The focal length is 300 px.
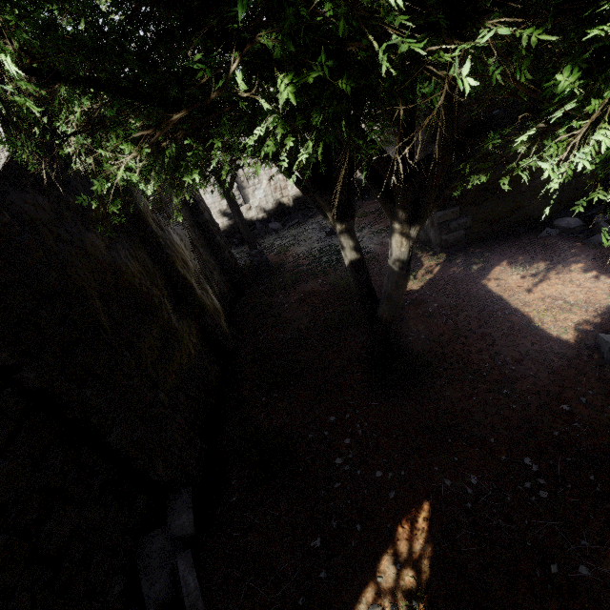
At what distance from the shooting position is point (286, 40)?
1344 millimetres

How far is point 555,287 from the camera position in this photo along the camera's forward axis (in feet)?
25.0

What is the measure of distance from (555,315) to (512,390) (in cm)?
243

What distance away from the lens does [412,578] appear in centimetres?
414

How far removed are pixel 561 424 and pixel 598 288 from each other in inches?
161

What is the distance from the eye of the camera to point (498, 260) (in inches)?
366

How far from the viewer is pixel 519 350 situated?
21.3 feet

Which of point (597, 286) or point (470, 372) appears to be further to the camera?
point (597, 286)

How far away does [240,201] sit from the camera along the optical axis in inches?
965

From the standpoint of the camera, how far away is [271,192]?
19.8 meters

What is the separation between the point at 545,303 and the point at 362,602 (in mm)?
7166

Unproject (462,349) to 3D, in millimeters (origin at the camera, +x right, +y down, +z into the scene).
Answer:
(3612, 1015, 6984)

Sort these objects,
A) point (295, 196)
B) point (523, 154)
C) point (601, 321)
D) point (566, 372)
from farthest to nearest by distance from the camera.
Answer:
point (295, 196) → point (523, 154) → point (601, 321) → point (566, 372)

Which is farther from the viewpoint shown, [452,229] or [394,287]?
[452,229]

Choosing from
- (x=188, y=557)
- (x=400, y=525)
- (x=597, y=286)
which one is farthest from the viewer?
(x=597, y=286)

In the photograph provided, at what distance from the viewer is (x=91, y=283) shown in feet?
16.8

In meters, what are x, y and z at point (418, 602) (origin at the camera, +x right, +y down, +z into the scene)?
(1.47, 3.85, 3.94)

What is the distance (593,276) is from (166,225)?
1101cm

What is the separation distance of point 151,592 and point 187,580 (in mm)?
496

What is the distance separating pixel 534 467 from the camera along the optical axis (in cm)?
470

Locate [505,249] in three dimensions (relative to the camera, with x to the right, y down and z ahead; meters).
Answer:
(6.31, -1.75, 9.59)

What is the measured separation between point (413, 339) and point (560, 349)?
9.55 ft

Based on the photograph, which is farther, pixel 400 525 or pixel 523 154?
pixel 523 154
